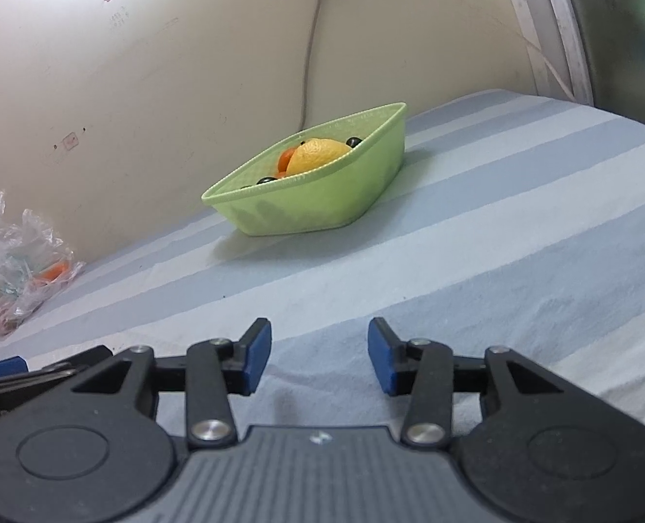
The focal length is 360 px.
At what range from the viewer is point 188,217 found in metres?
0.554

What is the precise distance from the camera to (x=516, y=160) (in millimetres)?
248

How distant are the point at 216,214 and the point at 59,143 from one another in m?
0.347

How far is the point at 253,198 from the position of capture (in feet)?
0.916

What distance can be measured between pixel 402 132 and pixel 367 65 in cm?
21.2

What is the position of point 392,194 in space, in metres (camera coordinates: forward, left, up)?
(0.287, -0.057, 0.054)

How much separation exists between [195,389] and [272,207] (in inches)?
8.75

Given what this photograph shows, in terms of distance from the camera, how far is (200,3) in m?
0.400

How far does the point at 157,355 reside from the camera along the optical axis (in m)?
0.234

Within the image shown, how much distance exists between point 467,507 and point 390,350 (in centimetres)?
7.0

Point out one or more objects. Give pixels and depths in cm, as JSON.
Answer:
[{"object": "yellow fruit", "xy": [317, 154], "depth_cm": 26.8}]

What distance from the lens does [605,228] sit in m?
0.149

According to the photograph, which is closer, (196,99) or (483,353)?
(483,353)

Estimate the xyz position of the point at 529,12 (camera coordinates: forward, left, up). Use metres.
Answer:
(0.371, -0.304, 0.356)

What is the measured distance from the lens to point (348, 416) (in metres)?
0.143

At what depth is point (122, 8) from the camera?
388mm

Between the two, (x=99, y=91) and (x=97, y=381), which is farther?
(x=99, y=91)

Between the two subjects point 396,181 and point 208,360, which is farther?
point 396,181
